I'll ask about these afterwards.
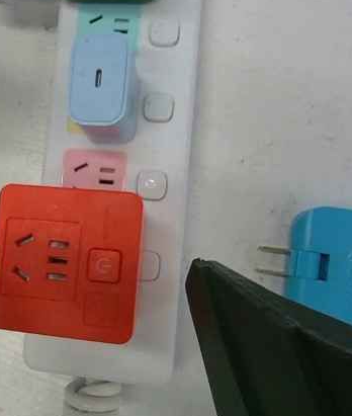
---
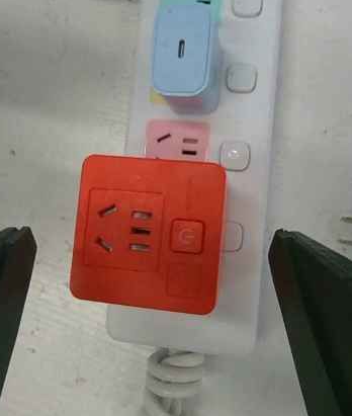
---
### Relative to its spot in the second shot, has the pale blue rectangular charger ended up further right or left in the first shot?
Left

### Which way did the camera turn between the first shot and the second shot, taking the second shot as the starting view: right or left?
Right

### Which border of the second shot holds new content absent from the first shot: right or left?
Left

